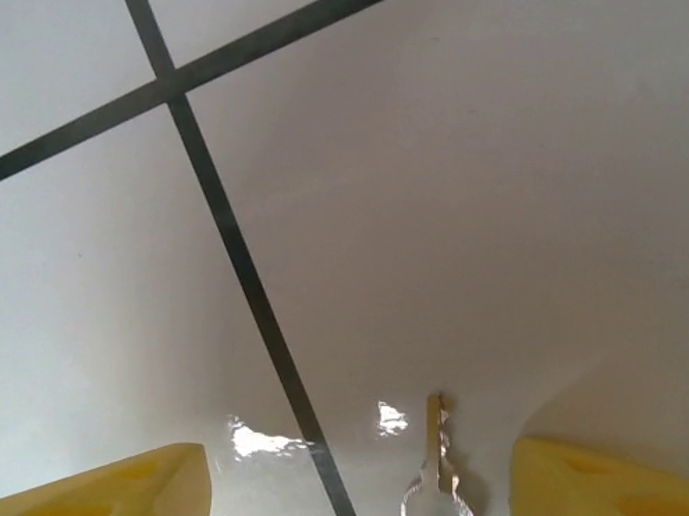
Say the depth of the key at (434, 463). Answer in inches. 3.7 inches
Which sits further from the lens, the surface at (70, 506) or the surface at (226, 387)? the surface at (226, 387)
How far would I have to move to get from the key at (434, 463) to the surface at (686, 145) in a straight line? Answer in inches. 2.5 inches
Next, the distance between the surface at (521, 196) and the surface at (25, 433). Answer in inches. 4.4 inches
Estimate depth: the surface at (521, 196). Answer in inches. 3.1 inches
